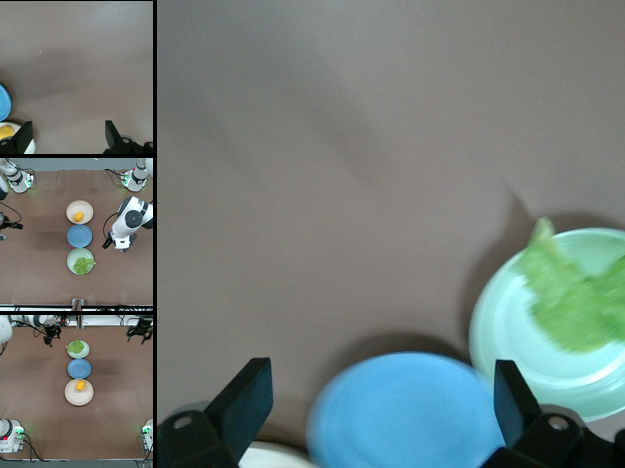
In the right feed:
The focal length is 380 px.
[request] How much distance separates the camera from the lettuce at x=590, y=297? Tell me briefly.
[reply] Estimated at 339 millimetres.
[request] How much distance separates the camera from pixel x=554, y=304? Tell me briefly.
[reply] Estimated at 344 millimetres.
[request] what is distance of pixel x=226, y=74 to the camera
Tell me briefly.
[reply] Maybe 326 millimetres.
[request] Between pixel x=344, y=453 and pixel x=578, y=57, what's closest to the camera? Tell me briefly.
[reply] The closer one is pixel x=578, y=57.
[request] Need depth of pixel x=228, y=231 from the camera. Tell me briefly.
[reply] It's roughly 361 millimetres from the lens.
